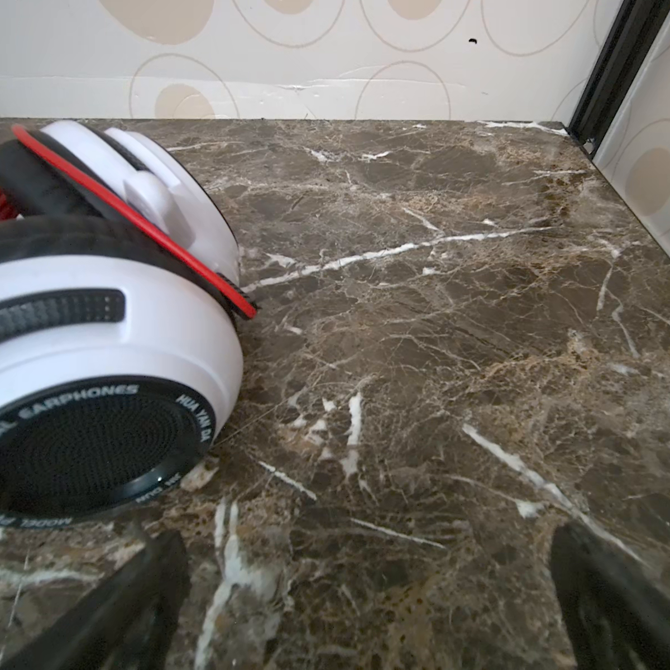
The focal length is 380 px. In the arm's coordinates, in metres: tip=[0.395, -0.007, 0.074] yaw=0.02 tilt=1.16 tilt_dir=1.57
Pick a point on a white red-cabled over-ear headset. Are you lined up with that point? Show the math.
White red-cabled over-ear headset: pixel (39, 375)
Spot straight below the gripper: (361, 584)
Offset right in the picture ≈ -0.081 m
Offset up in the picture ≈ 0.031 m
Picture right, in the arm's axes = (cos(yaw), sin(yaw)) = (cos(0.02), sin(0.02)) = (1.000, 0.020)
Picture up, in the arm's axes = (-sin(yaw), cos(yaw)) = (-0.020, 1.000)
Move = offset right × picture right + offset up × picture up = -0.081 × (1.000, 0.020) + 0.031 × (-0.020, 1.000) = (-0.082, 0.029) m
Goal = tip + move = (0.395, -0.007) + (-0.082, 0.029) = (0.313, 0.022) m
Length of the move = √((-0.082)² + 0.029²) = 0.087 m
Lined up (within 0.02 m)? 0.087 ≥ 0.02, so no
